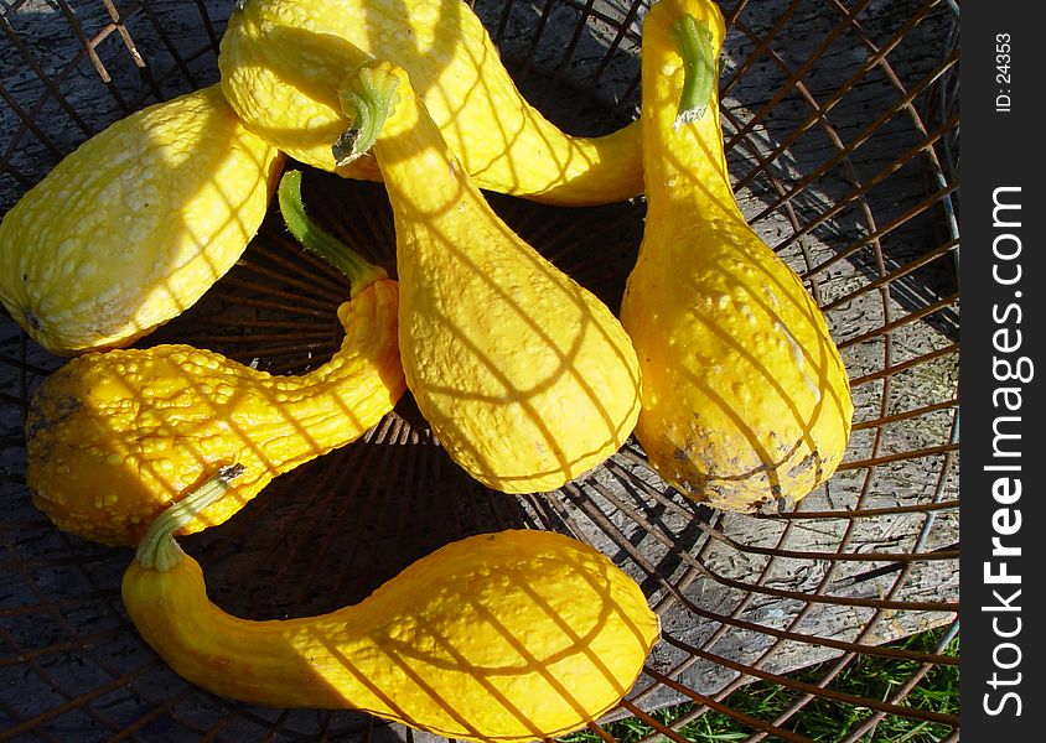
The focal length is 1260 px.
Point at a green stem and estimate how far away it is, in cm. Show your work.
Position in the image: (322, 237)
Opposite edges: (279, 188), (368, 285)
Size in the image = √((368 − 279)² + (285 − 188)²) = 132 px
Physical size ≈ 5.7 cm
Depth = focal length × physical size ÷ size in the image = 1260 × 5.7 ÷ 132 = 54.4 cm
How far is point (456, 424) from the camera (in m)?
0.48
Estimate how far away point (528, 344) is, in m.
0.47
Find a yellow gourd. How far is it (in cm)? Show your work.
Position in the image: (487, 313)
Opposite edges: (361, 68), (576, 473)
Size in the image = √((576 − 361)² + (473 − 68)²) = 459 px
Physical size ≈ 17.3 cm
Depth = focal length × physical size ÷ size in the image = 1260 × 17.3 ÷ 459 = 47.5 cm
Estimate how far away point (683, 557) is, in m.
0.58
